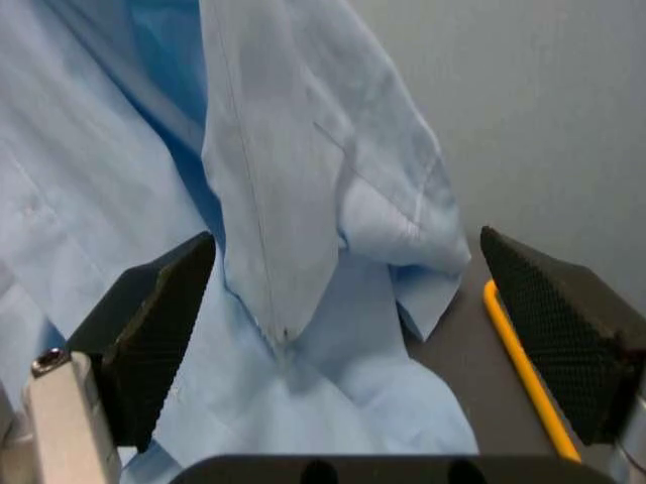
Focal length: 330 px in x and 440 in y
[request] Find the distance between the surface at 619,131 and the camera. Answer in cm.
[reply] ~32.7 centimetres.
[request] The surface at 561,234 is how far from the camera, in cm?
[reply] ~38.2 centimetres.
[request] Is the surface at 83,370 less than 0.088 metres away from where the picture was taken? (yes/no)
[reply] Yes.
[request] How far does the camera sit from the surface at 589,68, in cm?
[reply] ~32.7 centimetres.
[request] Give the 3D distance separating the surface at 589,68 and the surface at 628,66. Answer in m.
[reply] ~0.028 metres.
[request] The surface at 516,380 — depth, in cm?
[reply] ~26.1 centimetres.
